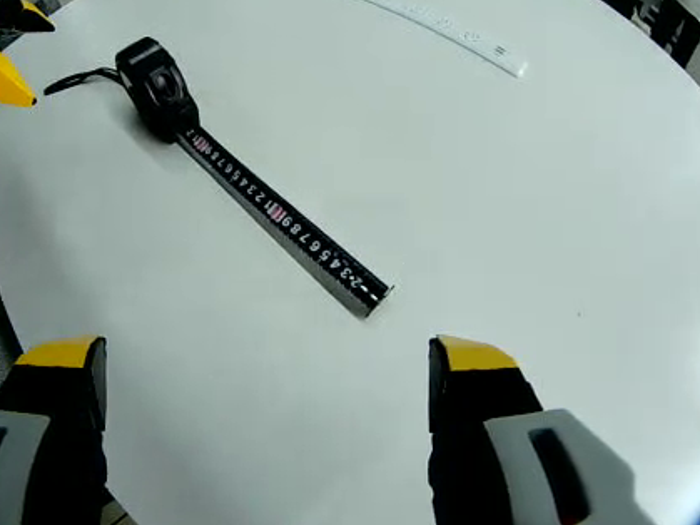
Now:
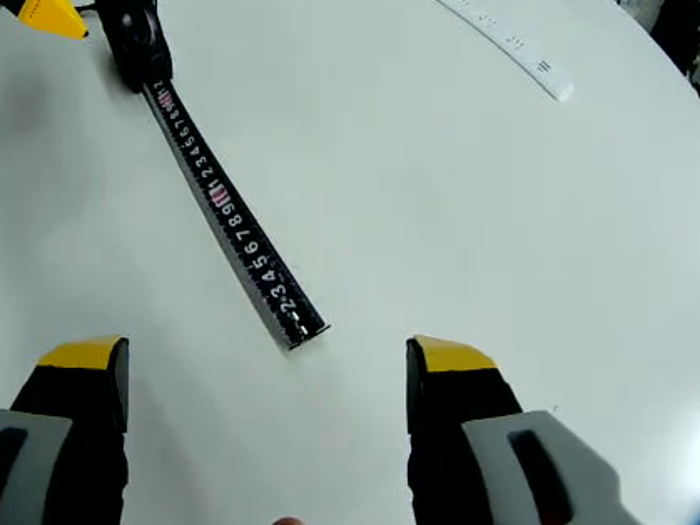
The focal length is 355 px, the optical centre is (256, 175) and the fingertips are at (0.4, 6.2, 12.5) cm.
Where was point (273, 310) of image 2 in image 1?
[347, 288]
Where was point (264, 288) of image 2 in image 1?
[335, 274]
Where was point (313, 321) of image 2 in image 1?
[378, 288]
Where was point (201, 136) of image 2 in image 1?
[245, 167]
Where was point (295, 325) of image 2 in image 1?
[367, 295]
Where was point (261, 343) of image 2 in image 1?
[337, 318]
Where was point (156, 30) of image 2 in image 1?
[182, 86]
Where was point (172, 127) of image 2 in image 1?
[217, 167]
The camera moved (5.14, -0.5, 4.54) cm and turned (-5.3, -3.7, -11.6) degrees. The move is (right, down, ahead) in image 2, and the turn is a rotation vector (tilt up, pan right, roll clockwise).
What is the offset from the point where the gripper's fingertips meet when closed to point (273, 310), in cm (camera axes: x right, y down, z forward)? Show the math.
Same point in image 1: (347, 288)
Lens distortion: small
Corrected for the turn = (347, 288) rotated by (5.3, 3.7, 11.6) degrees = (348, 272)
Parallax in x = 348 - 273 = 75 px
Pixels from centre = 348 - 256 = 92 px
Depth = (focal length · move right - pixels from centre · move ahead) / parallax = (355 · 5.14 - 92 · 4.54) / 75 = (1824.7 - 417.68) / 75 = 1407.02 / 75 = 18.8 cm
Right of the camera ≈ 0.9 cm
Down from the camera ≈ 7.4 cm
Offset = (right, down, depth) - fingertips = (0.9, 7.4, 18.8) - (0.4, 6.2, 12.5) = (0.5, 1.2, 6.3) cm
Is that point where the fingertips would close? no
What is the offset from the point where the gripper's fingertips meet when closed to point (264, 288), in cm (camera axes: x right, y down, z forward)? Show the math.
Same point in image 1: (335, 274)
Lens distortion: small
Corrected for the turn = (335, 274) rotated by (5.3, 3.7, 11.6) degrees = (339, 257)
Parallax in x = 339 - 264 = 75 px
Pixels from centre = 339 - 256 = 83 px
Depth = (focal length · move right - pixels from centre · move ahead) / parallax = (355 · 5.14 - 83 · 4.54) / 75 = (1824.7 - 376.82) / 75 = 1447.88 / 75 = 19.3 cm
Right of the camera ≈ 0.5 cm
Down from the camera ≈ 6.3 cm
Offset = (right, down, depth) - fingertips = (0.5, 6.3, 19.3) - (0.4, 6.2, 12.5) = (0.1, 0.1, 6.8) cm
Is that point where the fingertips would close? no
